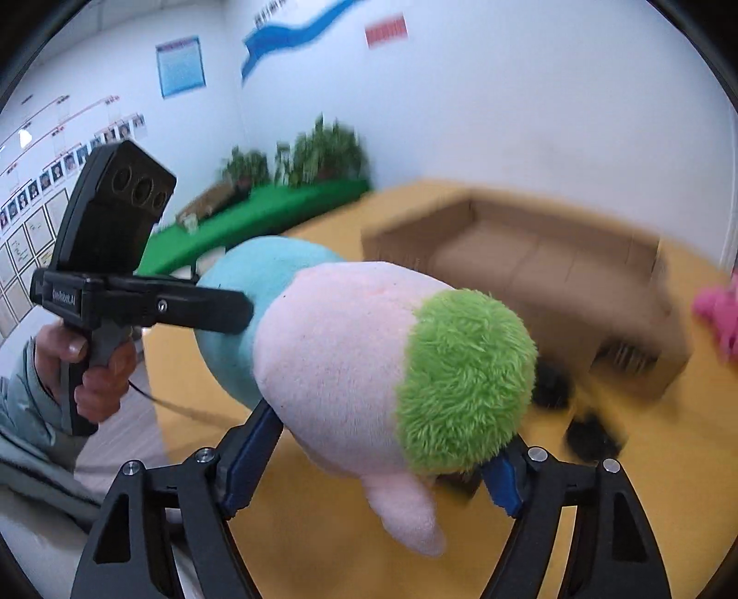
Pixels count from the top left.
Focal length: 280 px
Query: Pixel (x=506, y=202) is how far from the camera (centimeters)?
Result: 51.5
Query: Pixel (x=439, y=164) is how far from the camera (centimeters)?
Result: 102.7
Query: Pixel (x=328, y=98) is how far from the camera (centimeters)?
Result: 116.1
